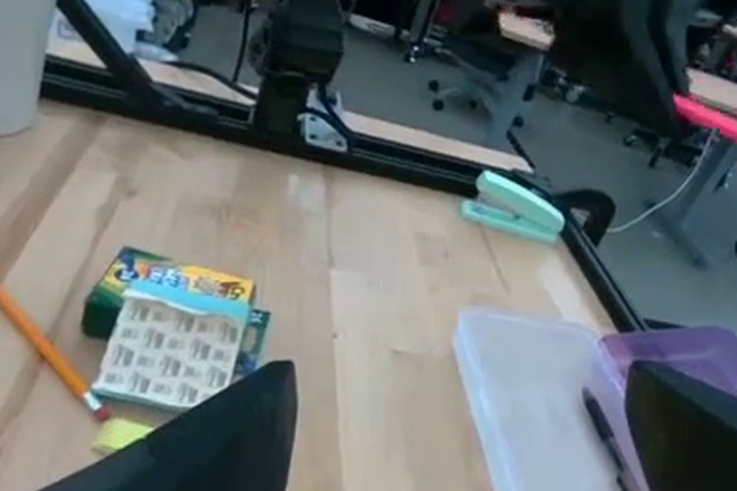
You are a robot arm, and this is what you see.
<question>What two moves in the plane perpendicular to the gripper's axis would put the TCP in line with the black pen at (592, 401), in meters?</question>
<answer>Move the gripper 0.144 m to the right and 0.216 m down.</answer>
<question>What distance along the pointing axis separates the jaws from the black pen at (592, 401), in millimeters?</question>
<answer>Roughly 341 mm ahead of the tips.</answer>
